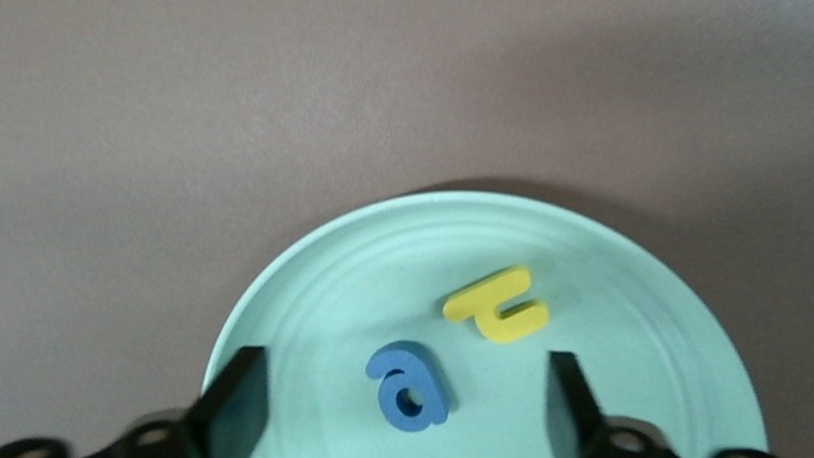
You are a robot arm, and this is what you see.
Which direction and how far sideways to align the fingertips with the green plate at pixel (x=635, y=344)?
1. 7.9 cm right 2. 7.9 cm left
1
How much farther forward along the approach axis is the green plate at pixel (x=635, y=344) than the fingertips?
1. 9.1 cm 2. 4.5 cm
2
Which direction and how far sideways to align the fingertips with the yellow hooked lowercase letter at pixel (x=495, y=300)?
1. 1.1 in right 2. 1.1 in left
1
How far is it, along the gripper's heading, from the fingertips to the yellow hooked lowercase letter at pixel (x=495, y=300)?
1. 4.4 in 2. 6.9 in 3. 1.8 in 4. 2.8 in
3
